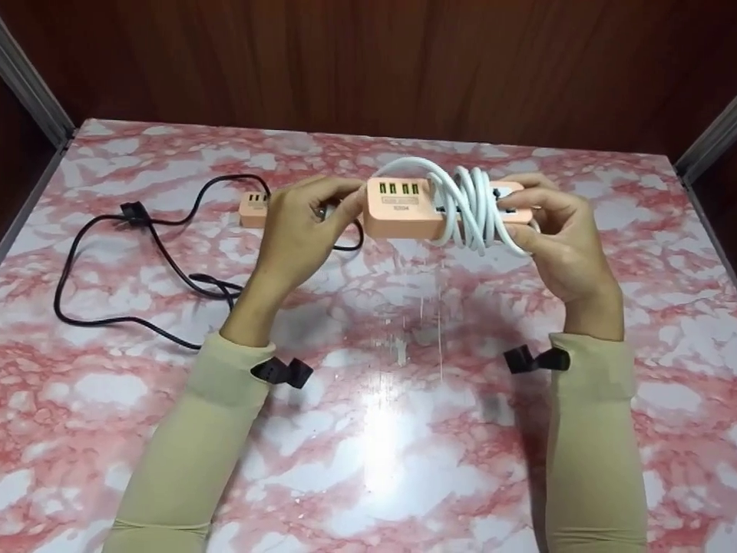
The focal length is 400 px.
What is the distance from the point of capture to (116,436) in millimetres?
472

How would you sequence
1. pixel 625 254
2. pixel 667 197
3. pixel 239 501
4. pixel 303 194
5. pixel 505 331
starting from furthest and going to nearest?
pixel 667 197 → pixel 625 254 → pixel 505 331 → pixel 239 501 → pixel 303 194

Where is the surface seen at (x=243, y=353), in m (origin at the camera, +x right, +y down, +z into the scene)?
(-0.115, 0.071, 0.375)

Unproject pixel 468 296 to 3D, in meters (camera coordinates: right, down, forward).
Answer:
(0.148, 0.029, 0.592)

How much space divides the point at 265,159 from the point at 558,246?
52.9cm

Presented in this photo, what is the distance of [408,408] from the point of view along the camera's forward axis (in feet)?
1.65

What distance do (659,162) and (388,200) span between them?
69.4 centimetres

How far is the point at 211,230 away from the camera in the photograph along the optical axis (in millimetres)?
631

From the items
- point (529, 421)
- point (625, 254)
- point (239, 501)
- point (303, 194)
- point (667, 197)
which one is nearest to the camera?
point (303, 194)

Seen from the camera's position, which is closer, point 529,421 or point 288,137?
point 529,421

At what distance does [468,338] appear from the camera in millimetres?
556

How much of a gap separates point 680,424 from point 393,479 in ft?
1.24

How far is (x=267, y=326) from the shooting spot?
406mm

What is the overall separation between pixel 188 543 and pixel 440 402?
0.992ft

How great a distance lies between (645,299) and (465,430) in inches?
14.11

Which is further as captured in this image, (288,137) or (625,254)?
(288,137)

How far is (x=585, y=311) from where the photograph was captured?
0.40m

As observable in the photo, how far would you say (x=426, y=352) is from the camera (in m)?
0.54

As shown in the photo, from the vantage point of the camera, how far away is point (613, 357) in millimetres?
379

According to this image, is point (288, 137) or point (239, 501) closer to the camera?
point (239, 501)

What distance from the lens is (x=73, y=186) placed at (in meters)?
0.66

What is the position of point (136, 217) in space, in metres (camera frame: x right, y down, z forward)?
(-0.335, -0.085, 0.596)

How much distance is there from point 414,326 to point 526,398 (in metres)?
0.17
